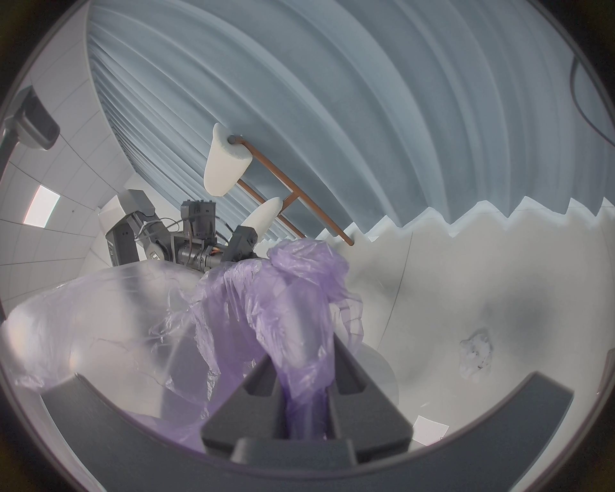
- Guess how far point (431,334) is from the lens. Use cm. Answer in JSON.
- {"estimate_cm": 35.3}
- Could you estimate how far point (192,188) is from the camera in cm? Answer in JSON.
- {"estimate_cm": 135.0}
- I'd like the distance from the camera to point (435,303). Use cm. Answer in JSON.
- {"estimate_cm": 39.4}
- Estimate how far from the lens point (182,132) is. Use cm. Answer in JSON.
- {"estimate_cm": 67.8}
